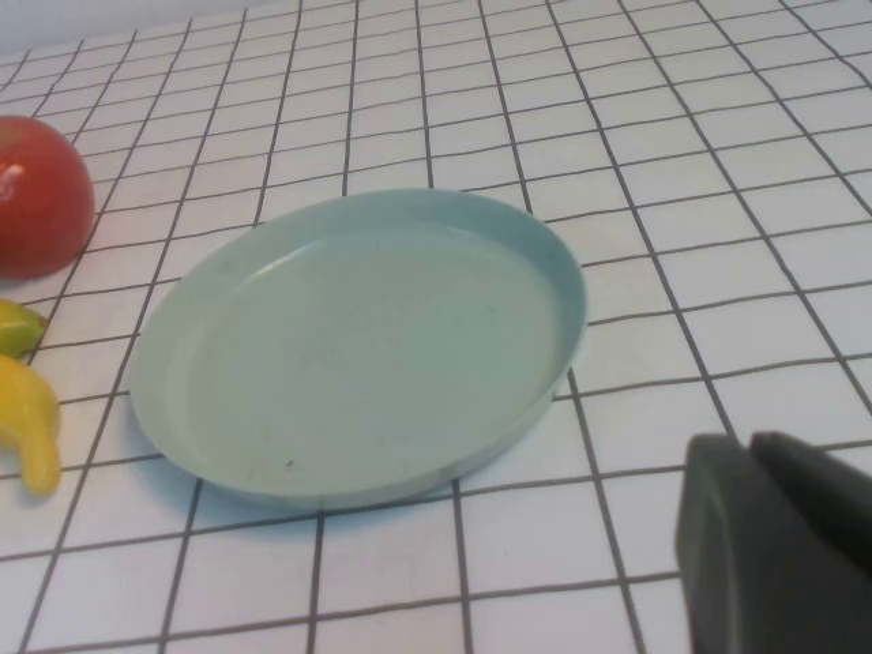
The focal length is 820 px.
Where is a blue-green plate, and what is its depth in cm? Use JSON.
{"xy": [361, 339], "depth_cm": 37.6}
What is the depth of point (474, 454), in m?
0.30
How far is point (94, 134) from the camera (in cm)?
59.9
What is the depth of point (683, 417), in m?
0.32
